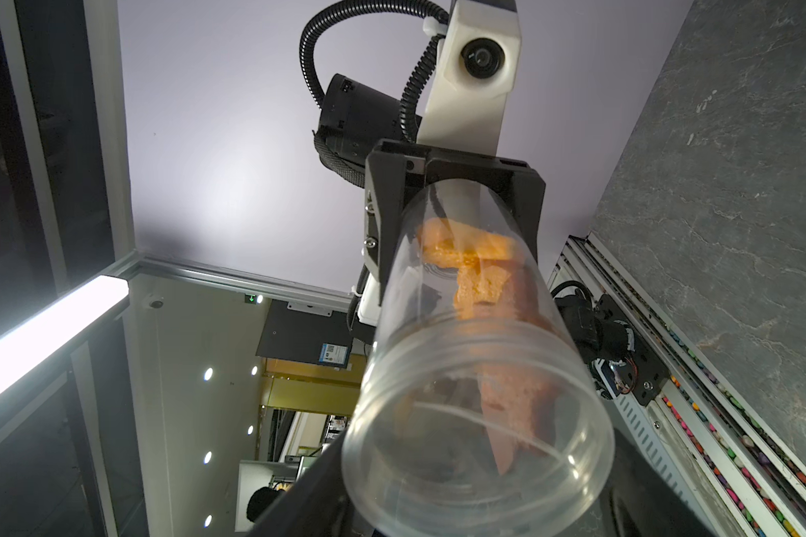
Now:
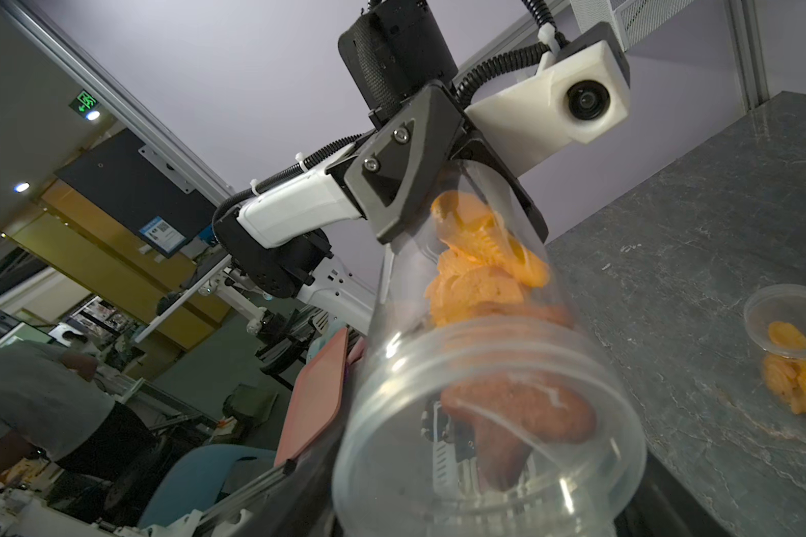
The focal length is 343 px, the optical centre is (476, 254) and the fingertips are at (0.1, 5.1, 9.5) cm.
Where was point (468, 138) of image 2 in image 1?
[427, 161]
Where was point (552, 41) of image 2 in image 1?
[441, 28]
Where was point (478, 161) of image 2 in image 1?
[443, 179]
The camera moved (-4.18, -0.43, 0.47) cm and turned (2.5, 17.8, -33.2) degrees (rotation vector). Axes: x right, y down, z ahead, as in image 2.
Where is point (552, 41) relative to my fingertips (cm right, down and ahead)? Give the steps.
Match in image 1: (441, 28)
Lens distortion: small, but non-square pixels can throw off triangulation
Depth by eye ≈ 18.9 cm
Right of the camera ≈ 4.2 cm
Down from the camera ≈ -11.0 cm
Offset = (right, down, depth) - fingertips = (4.2, -11.0, 18.9) - (0.1, 5.1, 9.5) = (4.1, -16.1, 9.4) cm
Between the fingers? no
